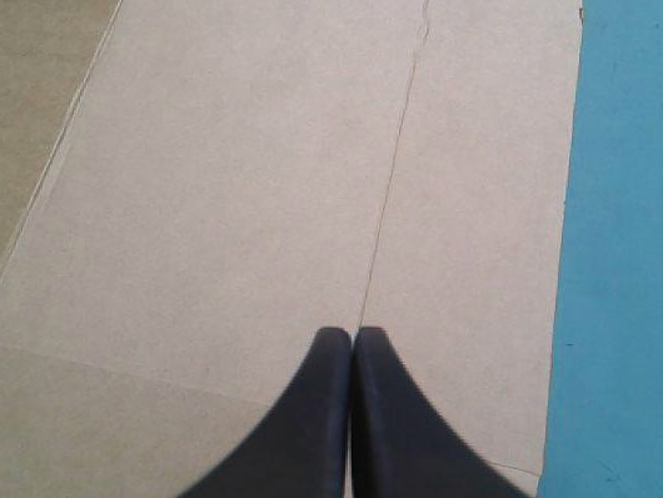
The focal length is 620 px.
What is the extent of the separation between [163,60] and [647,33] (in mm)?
303

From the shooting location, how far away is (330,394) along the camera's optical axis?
0.093 metres

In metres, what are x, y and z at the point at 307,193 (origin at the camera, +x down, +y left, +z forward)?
(-0.032, 0.014, 0.349)

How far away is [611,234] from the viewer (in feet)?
1.118

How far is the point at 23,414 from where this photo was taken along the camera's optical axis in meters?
0.314

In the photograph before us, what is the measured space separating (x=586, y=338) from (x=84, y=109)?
307 mm

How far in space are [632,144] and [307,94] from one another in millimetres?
194

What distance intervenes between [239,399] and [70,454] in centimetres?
8.2

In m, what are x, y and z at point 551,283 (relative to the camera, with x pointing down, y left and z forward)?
(0.018, -0.118, 0.333)

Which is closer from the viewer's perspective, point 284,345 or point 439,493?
point 439,493

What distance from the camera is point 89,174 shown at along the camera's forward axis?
1.140 feet

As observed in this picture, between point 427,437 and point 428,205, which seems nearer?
point 427,437

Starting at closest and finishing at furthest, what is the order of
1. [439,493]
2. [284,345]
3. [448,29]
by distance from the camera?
[439,493]
[284,345]
[448,29]

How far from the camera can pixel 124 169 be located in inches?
13.84

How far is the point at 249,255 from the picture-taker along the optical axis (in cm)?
33.8

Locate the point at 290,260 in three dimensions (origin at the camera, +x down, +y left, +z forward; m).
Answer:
(0.006, 0.022, 0.338)

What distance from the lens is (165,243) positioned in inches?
13.39

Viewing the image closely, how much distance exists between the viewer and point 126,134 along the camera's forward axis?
0.360m

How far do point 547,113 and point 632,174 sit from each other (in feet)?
0.195

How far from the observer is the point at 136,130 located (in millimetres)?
361

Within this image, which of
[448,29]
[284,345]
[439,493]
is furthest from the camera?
[448,29]

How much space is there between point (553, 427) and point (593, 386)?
30mm

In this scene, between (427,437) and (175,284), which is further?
(175,284)
